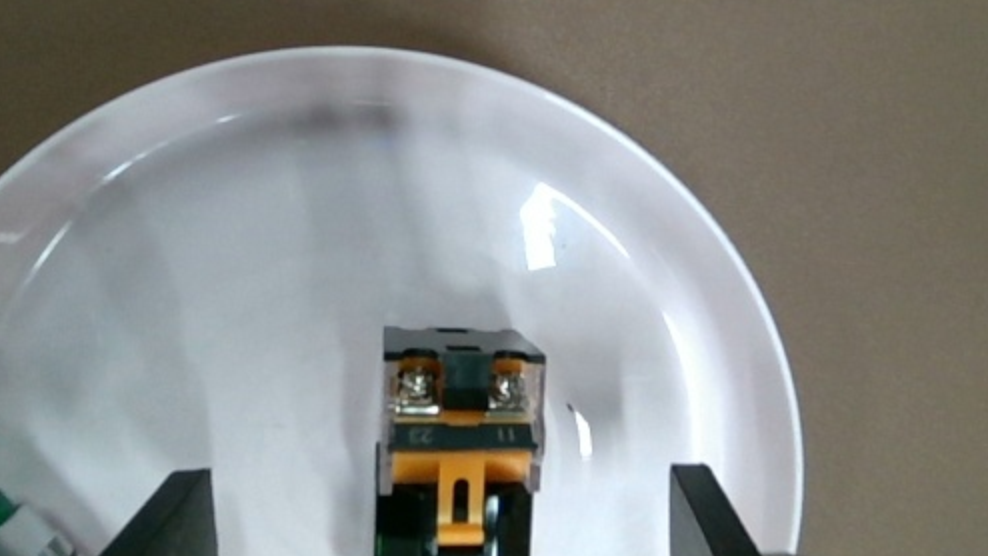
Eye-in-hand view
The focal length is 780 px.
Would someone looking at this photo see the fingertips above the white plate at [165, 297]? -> No.
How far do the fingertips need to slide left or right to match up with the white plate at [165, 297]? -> Roughly 5.5cm left.
